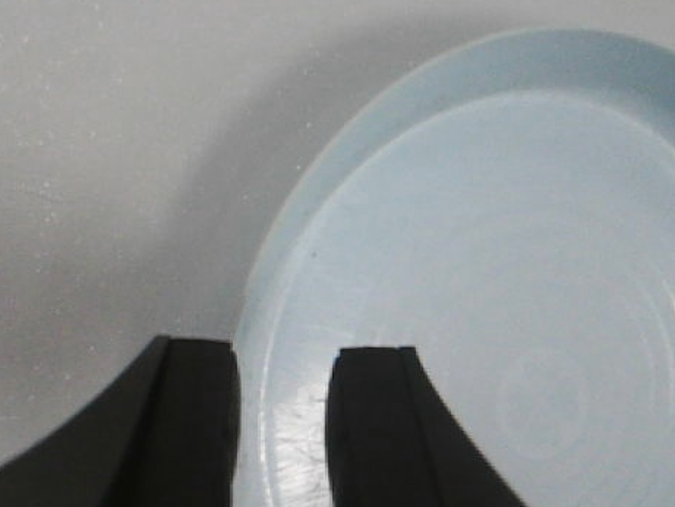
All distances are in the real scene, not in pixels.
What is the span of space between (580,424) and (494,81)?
94 millimetres

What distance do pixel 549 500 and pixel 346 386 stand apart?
11.6 cm

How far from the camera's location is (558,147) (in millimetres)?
197

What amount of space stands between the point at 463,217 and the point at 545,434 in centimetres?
6.2

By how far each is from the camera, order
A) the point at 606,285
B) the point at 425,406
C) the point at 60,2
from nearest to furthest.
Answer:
the point at 425,406, the point at 60,2, the point at 606,285

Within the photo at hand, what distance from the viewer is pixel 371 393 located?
0.103 m

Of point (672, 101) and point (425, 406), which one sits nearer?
point (425, 406)

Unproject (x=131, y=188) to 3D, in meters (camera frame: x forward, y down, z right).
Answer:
(0.155, -0.014, -0.045)

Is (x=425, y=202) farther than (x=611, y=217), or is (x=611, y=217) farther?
(x=611, y=217)

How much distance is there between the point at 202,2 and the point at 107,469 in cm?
11.6

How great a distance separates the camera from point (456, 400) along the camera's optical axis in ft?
0.604

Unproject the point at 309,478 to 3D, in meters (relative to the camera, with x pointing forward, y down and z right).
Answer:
(0.169, 0.052, -0.007)

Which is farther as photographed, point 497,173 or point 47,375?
point 497,173

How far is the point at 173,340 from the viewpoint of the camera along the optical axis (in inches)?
4.37

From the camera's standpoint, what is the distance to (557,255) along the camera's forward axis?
0.647 ft

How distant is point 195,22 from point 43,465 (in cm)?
11.2

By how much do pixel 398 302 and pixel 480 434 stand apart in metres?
0.041

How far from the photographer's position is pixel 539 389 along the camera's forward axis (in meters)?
0.195

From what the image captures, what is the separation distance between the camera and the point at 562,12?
0.645 ft

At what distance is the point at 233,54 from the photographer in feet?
0.534

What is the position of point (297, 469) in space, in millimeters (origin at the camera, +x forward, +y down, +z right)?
(168, 50, -9)

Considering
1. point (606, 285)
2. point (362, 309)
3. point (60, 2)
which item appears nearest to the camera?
point (60, 2)

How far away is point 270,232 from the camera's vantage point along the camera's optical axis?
0.541 feet
